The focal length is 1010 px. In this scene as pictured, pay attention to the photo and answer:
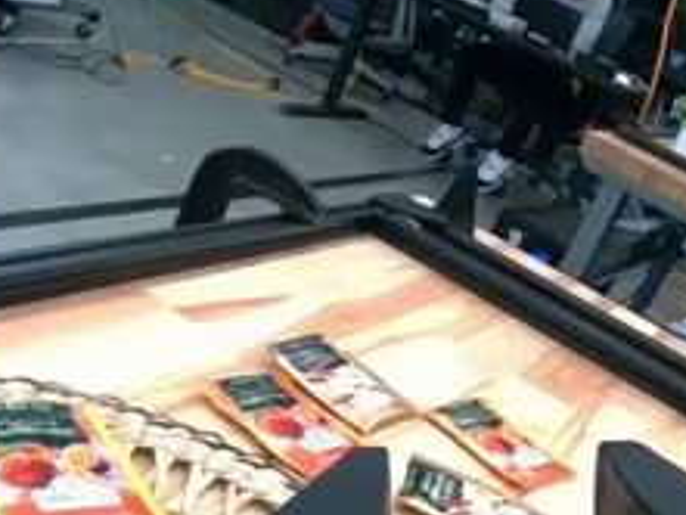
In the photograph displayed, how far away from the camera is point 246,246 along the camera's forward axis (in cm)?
66.9

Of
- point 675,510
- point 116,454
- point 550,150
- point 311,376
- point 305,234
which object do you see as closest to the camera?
point 675,510

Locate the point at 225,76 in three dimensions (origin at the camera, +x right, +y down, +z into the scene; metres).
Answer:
(-0.489, -0.761, 4.349)

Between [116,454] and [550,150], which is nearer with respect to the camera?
[116,454]

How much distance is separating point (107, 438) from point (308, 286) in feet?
0.931

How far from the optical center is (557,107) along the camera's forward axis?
341.9 cm

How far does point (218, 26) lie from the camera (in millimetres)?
4521

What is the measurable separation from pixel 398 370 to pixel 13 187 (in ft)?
7.826

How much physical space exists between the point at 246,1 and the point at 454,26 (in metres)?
1.110

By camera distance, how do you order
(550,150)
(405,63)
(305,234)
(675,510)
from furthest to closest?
(405,63) → (550,150) → (305,234) → (675,510)

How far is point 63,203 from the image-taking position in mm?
2818

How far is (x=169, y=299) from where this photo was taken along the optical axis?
571mm

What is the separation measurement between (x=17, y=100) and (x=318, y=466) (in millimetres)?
3246

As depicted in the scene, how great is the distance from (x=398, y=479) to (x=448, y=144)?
10.923ft

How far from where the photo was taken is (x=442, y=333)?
68.8 cm

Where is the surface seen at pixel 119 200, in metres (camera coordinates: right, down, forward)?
(-0.646, -0.163, 3.001)

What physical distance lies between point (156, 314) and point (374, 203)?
345mm

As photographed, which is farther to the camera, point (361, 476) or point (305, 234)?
point (305, 234)

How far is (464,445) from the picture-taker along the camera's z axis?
0.542 m

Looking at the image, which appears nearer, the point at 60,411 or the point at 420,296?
the point at 60,411

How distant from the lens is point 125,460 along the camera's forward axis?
15.60 inches

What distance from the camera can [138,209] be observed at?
2983mm

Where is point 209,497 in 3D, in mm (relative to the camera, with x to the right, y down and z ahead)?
(-53, 97, 404)
